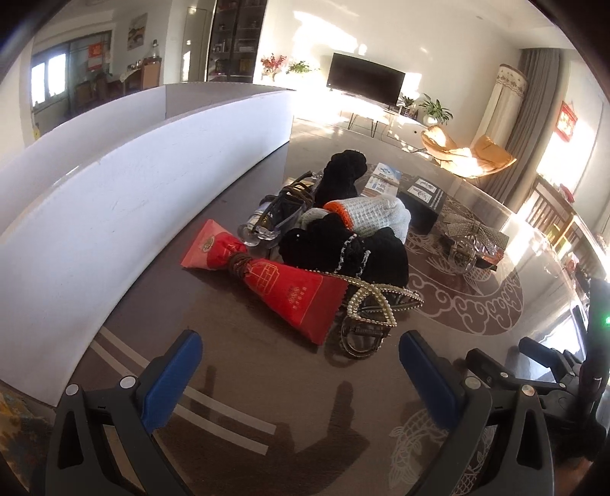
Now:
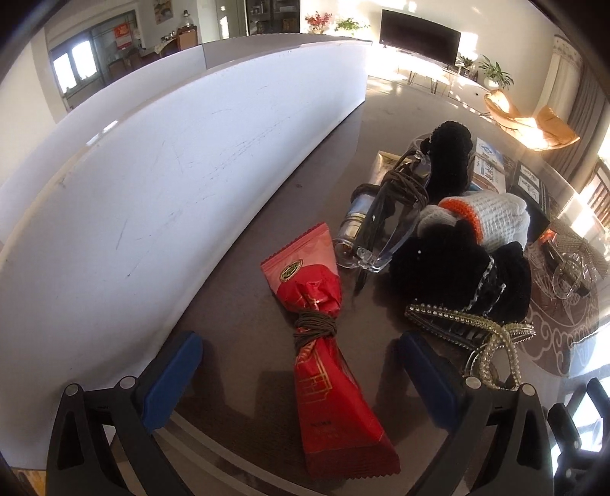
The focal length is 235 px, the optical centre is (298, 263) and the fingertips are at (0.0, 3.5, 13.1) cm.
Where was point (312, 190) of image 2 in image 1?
[237, 205]
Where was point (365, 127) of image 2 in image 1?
[288, 162]
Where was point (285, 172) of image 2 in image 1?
[214, 192]
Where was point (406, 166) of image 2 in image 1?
[308, 186]
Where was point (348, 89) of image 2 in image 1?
[272, 131]
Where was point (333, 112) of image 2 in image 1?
[257, 149]
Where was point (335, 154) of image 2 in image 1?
[260, 181]
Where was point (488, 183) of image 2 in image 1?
[377, 193]
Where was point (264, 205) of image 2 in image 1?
[196, 215]
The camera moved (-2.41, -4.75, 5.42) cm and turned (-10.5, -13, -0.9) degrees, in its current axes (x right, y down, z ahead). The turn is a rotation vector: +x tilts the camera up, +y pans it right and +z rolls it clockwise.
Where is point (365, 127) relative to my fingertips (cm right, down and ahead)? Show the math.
In image 1: (288, 162)
Lens distortion: too large to triangulate
Estimated depth ≈ 22.3 cm
Right of the camera ≈ 7.5 cm
Down from the camera ≈ -15.2 cm
Offset = (right, down, depth) - fingertips = (7.5, -15.2, 22.3) - (0.0, 3.5, 13.1) = (7.5, -18.7, 9.2) cm
If I closed now, would that point be between the fingertips? no
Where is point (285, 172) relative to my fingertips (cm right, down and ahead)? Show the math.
In image 1: (214, 192)
Lens distortion: too large to triangulate
Estimated depth ≈ 16.5 cm
Right of the camera ≈ -1.0 cm
Down from the camera ≈ -6.8 cm
Offset = (right, down, depth) - fingertips = (-1.0, -6.8, 16.5) - (0.0, 3.5, 13.1) = (-1.0, -10.3, 3.4) cm
If I closed now, would that point be between the fingertips? no
